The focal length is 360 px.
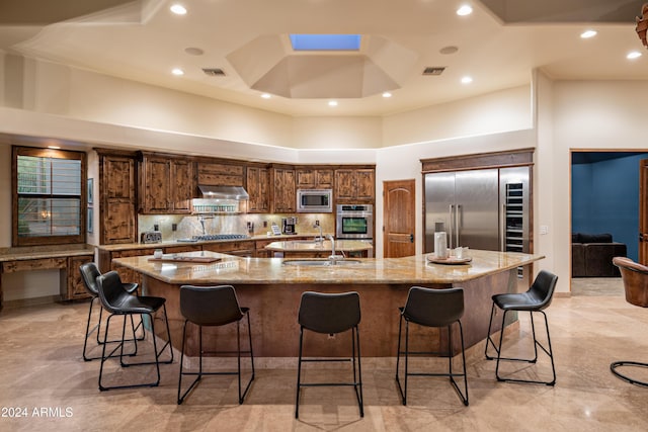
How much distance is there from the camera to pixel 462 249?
4.35 metres

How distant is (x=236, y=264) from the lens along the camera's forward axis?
3723 millimetres

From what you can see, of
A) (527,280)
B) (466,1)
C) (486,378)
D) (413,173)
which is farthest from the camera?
(413,173)

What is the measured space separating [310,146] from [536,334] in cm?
583

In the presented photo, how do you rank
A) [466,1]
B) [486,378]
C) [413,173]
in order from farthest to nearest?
[413,173] > [466,1] > [486,378]

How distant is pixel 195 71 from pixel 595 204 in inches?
386

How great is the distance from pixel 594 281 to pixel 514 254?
435cm

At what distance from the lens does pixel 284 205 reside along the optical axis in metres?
7.89

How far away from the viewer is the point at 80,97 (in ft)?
18.3

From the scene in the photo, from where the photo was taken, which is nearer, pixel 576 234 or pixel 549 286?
pixel 549 286

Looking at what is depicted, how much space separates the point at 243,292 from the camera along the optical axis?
10.9 feet

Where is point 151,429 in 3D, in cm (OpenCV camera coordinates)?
(-119, 148, 247)

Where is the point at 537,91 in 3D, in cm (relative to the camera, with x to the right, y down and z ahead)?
(341, -199, 572)

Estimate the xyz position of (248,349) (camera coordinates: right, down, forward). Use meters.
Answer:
(-0.71, 1.26, 3.37)

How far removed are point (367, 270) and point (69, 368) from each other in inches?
118

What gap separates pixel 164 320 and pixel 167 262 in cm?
61

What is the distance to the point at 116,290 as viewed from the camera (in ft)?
11.5

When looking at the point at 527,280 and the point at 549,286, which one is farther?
the point at 527,280

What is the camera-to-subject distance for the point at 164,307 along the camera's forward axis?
11.5 ft

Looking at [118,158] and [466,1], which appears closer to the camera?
[466,1]

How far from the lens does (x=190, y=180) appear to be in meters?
6.67

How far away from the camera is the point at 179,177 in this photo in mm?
6523

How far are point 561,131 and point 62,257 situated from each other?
8.33 metres
